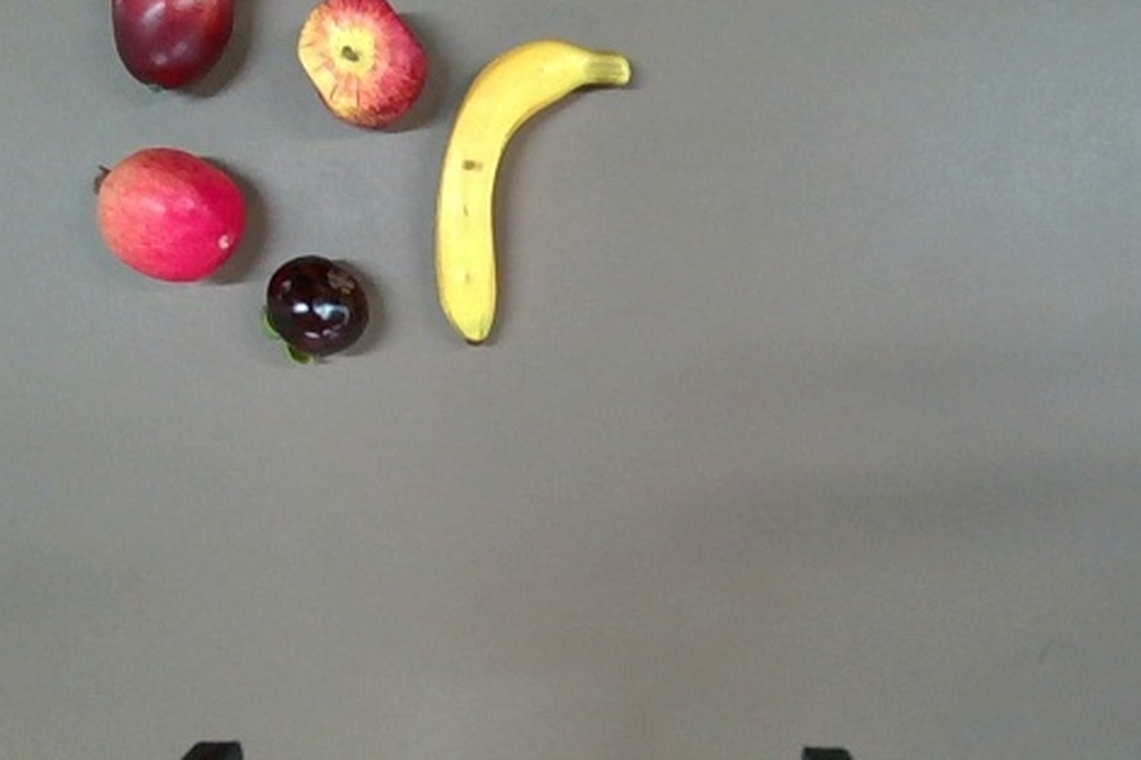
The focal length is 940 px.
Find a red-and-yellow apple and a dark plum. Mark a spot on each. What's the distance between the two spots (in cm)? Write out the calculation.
Red-and-yellow apple: pixel (365, 59), depth: about 51.6 cm
Dark plum: pixel (316, 302), depth: about 55.5 cm
Difference across the image: about 13.4 cm
Depth difference = 55.5 - 51.6 = 3.9 cm
Distance = sqrt(difference across the image^2 + depth difference^2) = sqrt(13.4^2 + 3.9^2) = 14.0 cm
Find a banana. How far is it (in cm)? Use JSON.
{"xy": [532, 76], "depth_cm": 54.6}
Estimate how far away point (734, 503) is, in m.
0.63
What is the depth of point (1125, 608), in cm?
64.0
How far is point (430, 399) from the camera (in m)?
0.62
